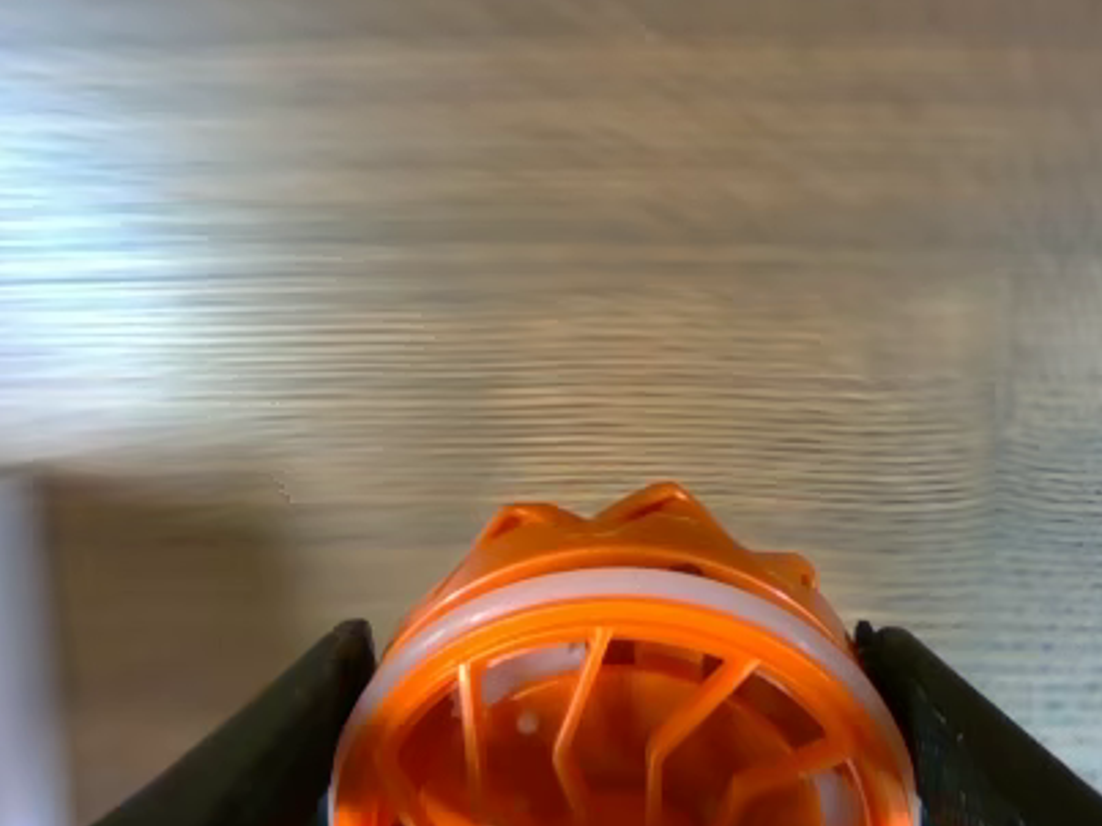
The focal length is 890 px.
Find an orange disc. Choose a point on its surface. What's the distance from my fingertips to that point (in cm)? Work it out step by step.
Where the fingertips would meet: at (635, 664), depth ≈ 9.5 cm
Orange disc: at (619, 693), depth ≈ 7.7 cm
Forward = object depth - fingertip depth = 7.7 - 9.5 = -1.8 cm
Right of the fingertips ≈ -0.1 cm
Down from the fingertips ≈ -0.4 cm
Straight-line distance = √(forward² + right² + down²) = √((-1.8)² + (-0.1)² + (-0.4)²) = 1.8 cm
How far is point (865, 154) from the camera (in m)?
0.18
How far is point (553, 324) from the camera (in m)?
0.18
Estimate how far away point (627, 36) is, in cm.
17.7
